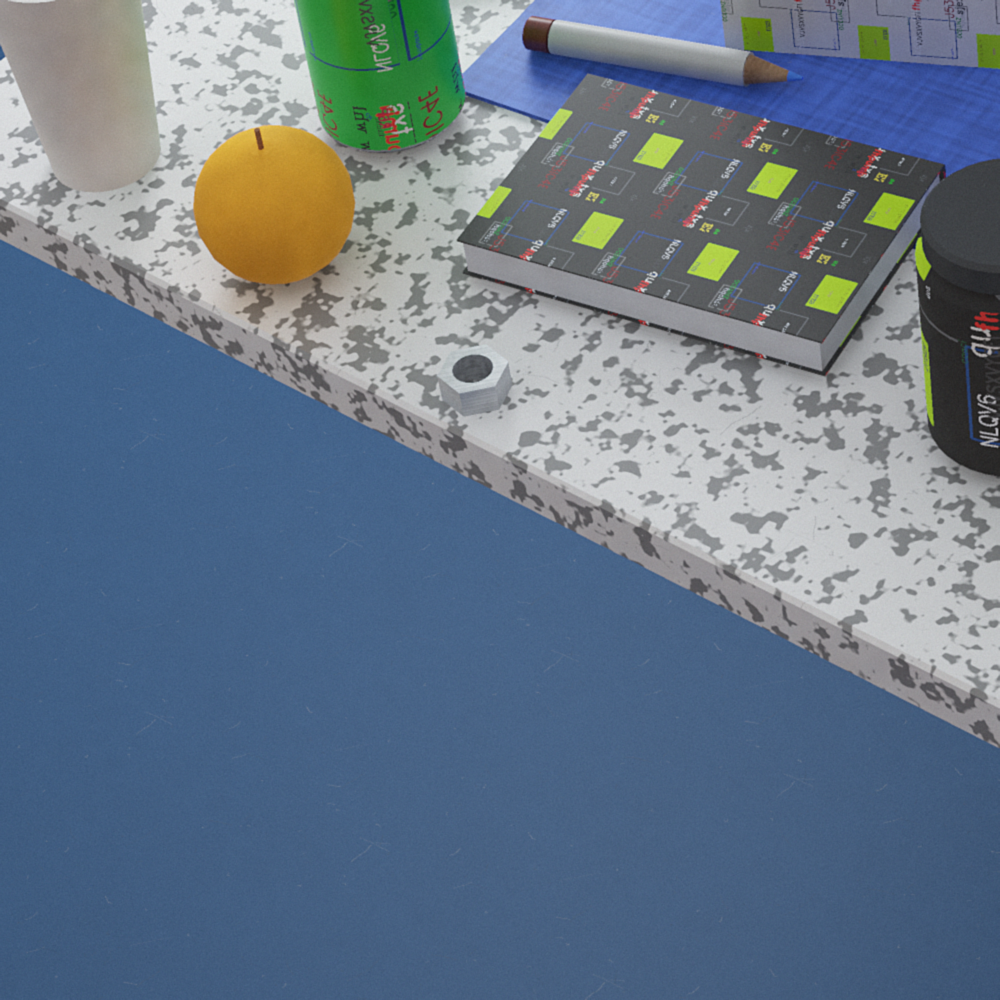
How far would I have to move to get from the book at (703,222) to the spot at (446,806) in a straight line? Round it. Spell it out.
seventy-seven centimetres
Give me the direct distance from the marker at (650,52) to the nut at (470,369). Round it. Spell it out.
twenty centimetres
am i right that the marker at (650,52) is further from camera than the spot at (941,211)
yes
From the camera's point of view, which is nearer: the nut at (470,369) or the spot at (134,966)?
the nut at (470,369)
